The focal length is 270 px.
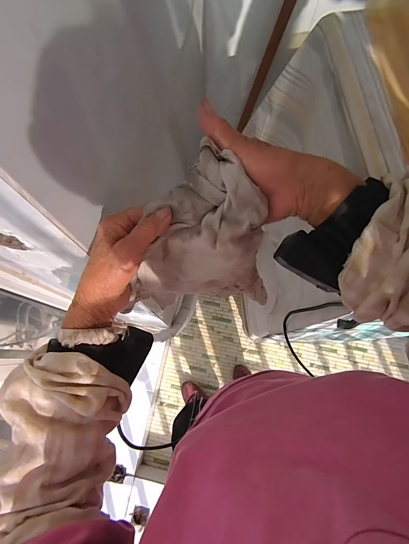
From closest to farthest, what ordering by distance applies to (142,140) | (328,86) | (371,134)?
(371,134)
(328,86)
(142,140)

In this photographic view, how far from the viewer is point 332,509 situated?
0.120 m

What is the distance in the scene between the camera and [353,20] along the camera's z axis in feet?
1.166

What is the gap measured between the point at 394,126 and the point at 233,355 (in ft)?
3.412

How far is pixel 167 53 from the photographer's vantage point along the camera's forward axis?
719 millimetres

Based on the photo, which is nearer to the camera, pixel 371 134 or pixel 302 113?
pixel 371 134

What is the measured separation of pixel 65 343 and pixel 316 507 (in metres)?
0.207

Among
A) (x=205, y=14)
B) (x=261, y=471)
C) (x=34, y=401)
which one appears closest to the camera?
(x=261, y=471)

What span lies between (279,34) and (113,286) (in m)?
0.671

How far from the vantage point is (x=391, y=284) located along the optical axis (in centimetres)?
19.8

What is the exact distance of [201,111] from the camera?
0.801 ft

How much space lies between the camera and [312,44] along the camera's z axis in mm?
382

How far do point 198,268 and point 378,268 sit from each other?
0.150 m

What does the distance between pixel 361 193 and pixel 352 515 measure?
0.684 ft

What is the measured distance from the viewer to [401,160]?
29.1 centimetres

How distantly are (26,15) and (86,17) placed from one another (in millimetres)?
68

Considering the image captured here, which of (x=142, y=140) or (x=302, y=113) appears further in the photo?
(x=142, y=140)

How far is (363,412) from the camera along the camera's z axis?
176 millimetres

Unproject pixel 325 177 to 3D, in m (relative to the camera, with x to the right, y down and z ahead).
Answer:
(0.097, -0.073, 0.231)

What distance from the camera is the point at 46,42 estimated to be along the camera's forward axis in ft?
0.614

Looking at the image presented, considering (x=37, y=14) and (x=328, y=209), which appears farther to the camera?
(x=328, y=209)

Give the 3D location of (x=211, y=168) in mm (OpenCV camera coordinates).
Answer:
(5, -84, 241)

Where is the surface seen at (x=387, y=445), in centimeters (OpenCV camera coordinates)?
(10.3, 10.0, 14.7)
